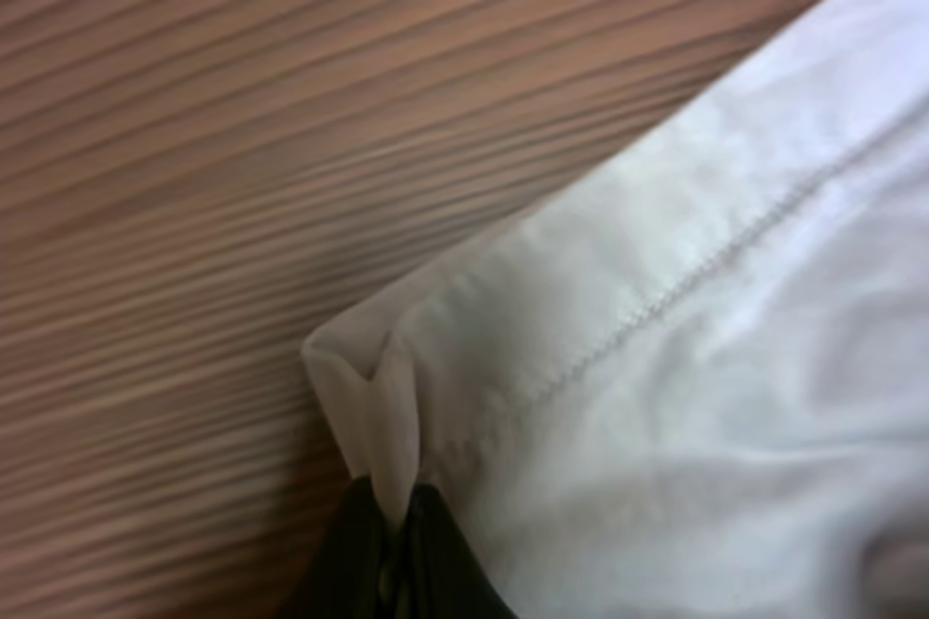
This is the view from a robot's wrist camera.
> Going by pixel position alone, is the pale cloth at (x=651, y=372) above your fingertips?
yes
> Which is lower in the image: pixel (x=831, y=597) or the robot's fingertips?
pixel (x=831, y=597)
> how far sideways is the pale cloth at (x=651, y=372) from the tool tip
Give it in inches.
right 1.8 in
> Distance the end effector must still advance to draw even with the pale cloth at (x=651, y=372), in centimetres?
1.5 cm
